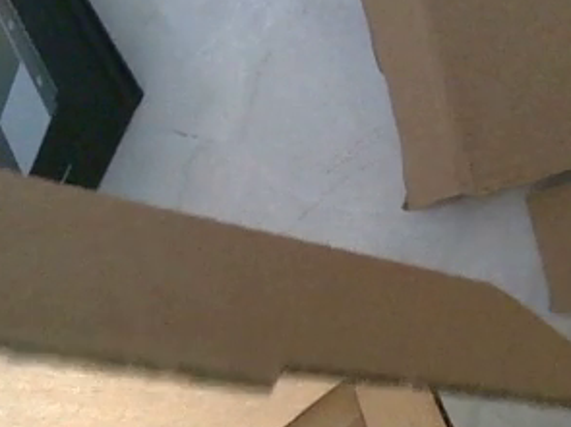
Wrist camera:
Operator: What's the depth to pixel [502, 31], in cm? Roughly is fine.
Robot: 20 centimetres
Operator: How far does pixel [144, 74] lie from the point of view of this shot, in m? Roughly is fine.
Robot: 0.37 metres
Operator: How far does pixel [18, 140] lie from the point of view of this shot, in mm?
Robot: 377 millimetres
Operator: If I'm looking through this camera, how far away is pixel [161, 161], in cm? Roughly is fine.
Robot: 36 centimetres
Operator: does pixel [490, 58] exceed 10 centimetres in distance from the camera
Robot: yes
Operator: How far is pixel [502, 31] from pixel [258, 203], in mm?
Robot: 136 millimetres
